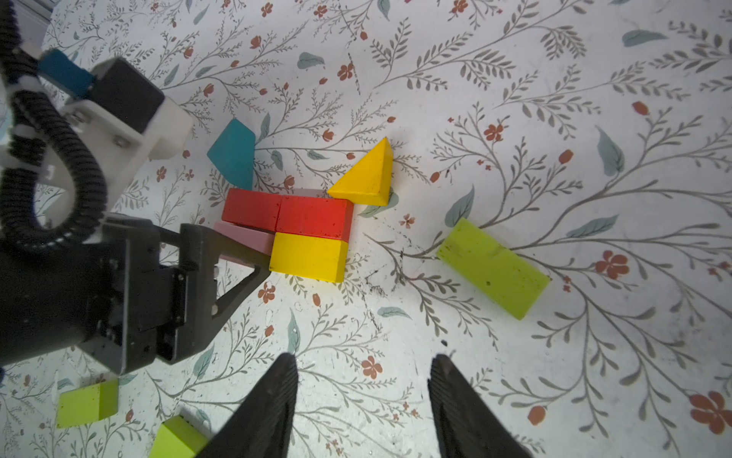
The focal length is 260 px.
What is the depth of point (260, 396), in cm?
7.4
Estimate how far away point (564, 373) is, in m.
0.150
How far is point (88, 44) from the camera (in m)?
0.407
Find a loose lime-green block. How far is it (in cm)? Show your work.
Location: (493, 268)
Edge pixels: (478, 287), (506, 248)
Apparent size = √((506 - 478)² + (287 - 248)²) = 48 px
Physical size ≈ 2.9 cm
Depth = focal length · physical size / apparent size = 260 · 2.9 / 48 = 15.7 cm
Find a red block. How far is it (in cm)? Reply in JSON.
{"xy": [297, 229], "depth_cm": 20.8}
